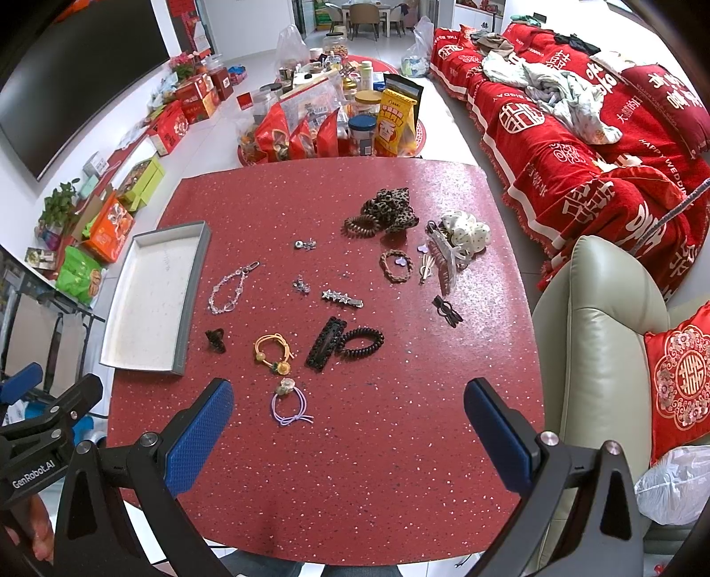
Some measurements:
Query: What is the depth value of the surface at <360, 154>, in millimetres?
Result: about 809 mm
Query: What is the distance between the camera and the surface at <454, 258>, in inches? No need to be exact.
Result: about 16 in
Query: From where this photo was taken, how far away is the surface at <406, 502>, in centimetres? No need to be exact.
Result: about 29 cm
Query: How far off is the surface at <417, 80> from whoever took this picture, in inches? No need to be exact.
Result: about 78 in
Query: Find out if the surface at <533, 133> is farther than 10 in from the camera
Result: yes
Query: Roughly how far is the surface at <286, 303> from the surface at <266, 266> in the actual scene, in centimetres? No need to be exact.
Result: about 8 cm
